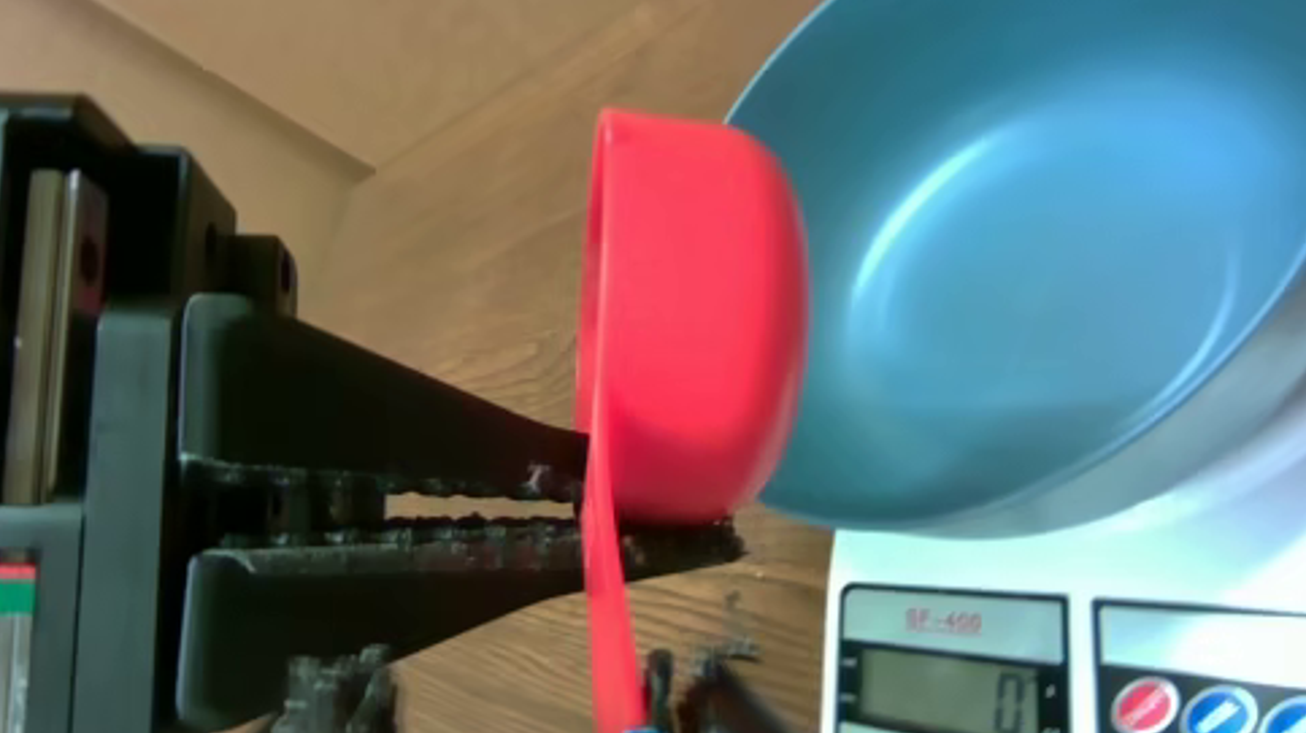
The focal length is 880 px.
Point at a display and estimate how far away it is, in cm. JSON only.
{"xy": [942, 693], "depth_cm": 24.5}
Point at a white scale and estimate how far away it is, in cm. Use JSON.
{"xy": [1123, 682], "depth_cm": 21.0}
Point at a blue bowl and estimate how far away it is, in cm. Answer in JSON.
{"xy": [1063, 109], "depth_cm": 24.9}
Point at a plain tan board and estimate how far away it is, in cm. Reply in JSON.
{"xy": [371, 6], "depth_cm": 67.4}
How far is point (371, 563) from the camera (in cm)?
10.6
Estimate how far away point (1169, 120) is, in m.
0.227
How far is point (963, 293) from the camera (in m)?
0.262
